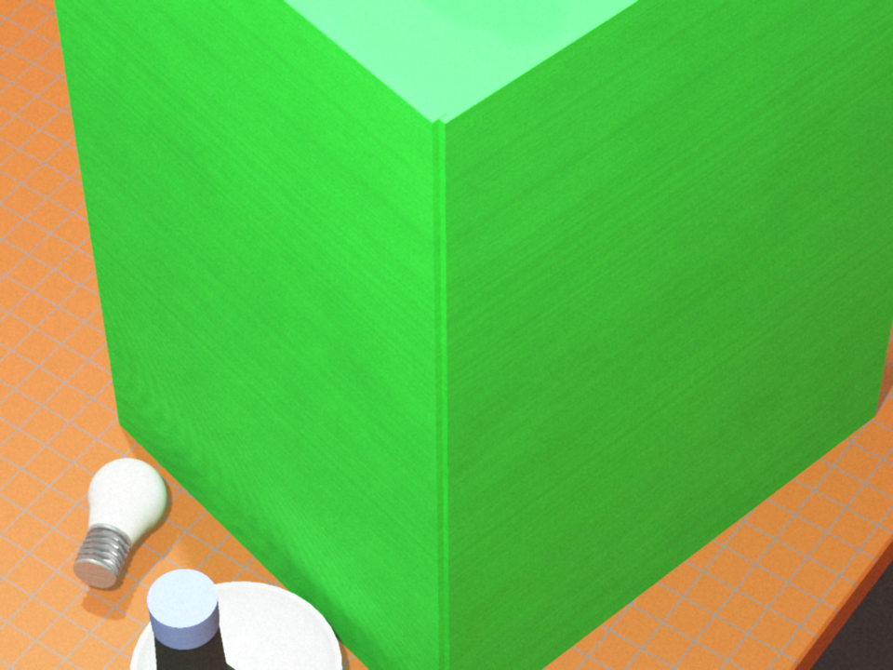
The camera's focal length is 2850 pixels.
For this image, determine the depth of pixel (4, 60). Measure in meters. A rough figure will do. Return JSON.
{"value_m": 1.8}

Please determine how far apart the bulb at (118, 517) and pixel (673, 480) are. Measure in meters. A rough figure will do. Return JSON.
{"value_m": 0.3}

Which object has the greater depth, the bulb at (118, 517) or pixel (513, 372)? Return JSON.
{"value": "bulb at (118, 517)"}

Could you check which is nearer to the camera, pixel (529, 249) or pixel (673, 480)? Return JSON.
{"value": "pixel (529, 249)"}

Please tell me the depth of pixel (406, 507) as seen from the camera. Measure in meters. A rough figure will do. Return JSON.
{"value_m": 1.4}

